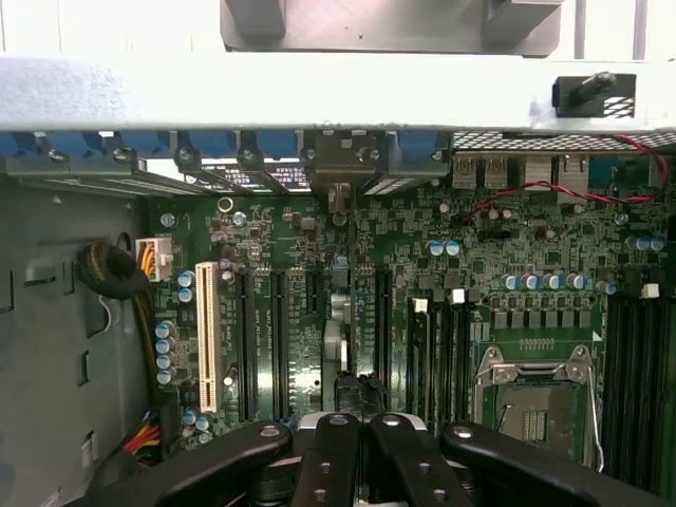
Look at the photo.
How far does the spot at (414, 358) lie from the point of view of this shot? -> 250 mm
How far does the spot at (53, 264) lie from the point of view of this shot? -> 167 mm
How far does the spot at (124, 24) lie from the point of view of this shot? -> 251 mm
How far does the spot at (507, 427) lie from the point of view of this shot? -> 256 mm
